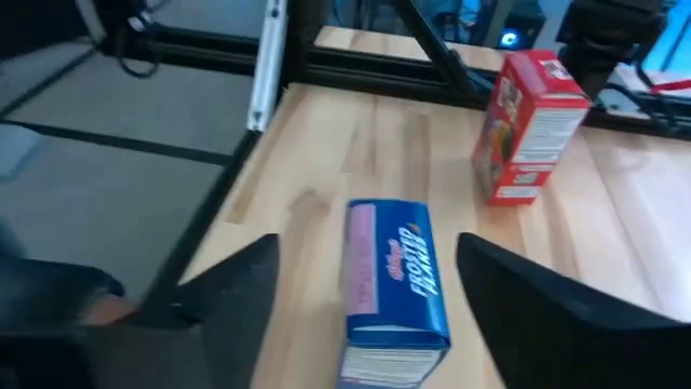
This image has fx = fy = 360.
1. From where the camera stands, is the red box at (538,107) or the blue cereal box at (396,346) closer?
The blue cereal box
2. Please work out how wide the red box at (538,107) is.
74 millimetres
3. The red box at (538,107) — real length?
131 millimetres
